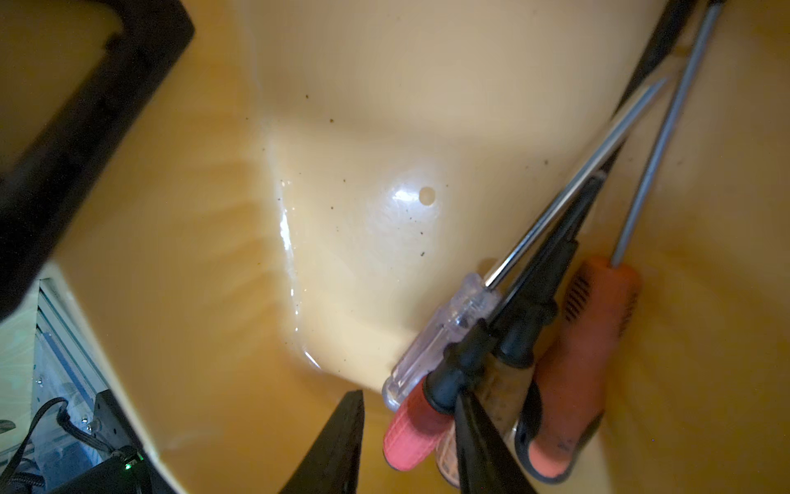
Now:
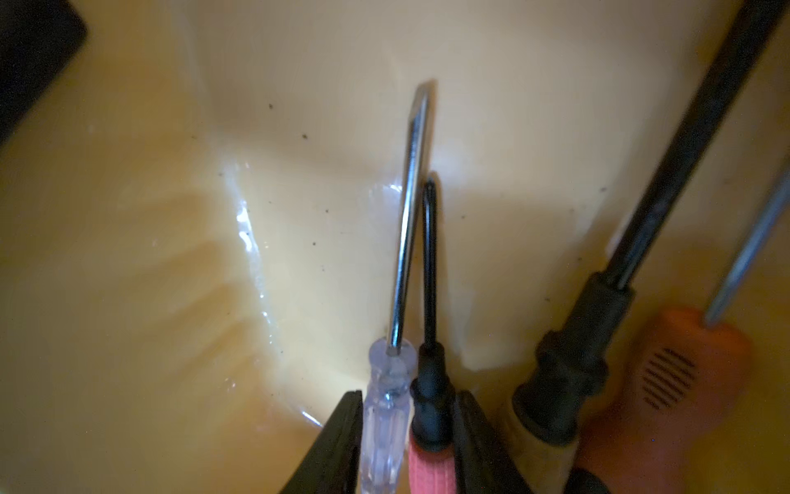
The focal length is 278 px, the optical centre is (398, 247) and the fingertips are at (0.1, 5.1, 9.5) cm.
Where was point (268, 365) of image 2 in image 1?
[285, 315]
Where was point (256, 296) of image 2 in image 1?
[281, 252]
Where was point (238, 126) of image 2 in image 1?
[280, 111]
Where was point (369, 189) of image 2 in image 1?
[381, 157]
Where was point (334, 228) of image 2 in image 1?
[349, 195]
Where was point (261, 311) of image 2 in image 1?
[283, 266]
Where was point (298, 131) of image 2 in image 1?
[327, 115]
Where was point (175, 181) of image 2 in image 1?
[229, 151]
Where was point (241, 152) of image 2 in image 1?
[281, 132]
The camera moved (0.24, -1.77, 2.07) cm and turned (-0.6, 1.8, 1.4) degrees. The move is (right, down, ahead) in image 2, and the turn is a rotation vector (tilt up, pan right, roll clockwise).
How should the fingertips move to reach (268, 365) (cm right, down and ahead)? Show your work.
Same point in image 1: (285, 315)
Lens distortion: small
Corrected for the turn = (285, 315) rotated by (0.6, -1.8, -1.4) degrees = (277, 316)
Shift in y = 316 - 365 = -49 px
Pixels from centre = 316 - 247 = 69 px
Depth = (focal length · move down - pixels from centre · move ahead) / shift = (278 · (-1.77) - 69 · 2.07) / (-49) = (-492.06 - 142.83) / (-49) = -634.89 / (-49) = 13.0 cm
Right of the camera ≈ -6.2 cm
Down from the camera ≈ 5.2 cm
Offset = (right, down, depth) - fingertips = (-6.2, 5.2, 13.0) - (0.1, 5.1, 9.5) = (-6.3, 0.1, 3.5) cm
Would the fingertips close on that exact spot? no
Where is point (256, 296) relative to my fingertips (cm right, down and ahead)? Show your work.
Same point in image 1: (281, 252)
Lens distortion: small
Corrected for the turn = (281, 252) rotated by (0.6, -1.8, -1.4) degrees = (271, 252)
Shift in y = 252 - 296 = -44 px
Pixels from centre = 252 - 247 = 5 px
Depth = (focal length · move down - pixels from centre · move ahead) / shift = (278 · (-1.77) - 5 · 2.07) / (-44) = (-492.06 - 10.35) / (-44) = -502.41 / (-44) = 11.4 cm
Right of the camera = (x - centre x) · depth / focal length = (256 - 398) · 11.4 / 278 = -5.8 cm
Down from the camera = (y - centre y) · depth / focal length = (296 - 247) · 11.4 / 278 = 2.0 cm
Offset = (right, down, depth) - fingertips = (-5.8, 2.0, 11.4) - (0.1, 5.1, 9.5) = (-5.9, -3.1, 1.9) cm
Would the fingertips close on that exact spot? no
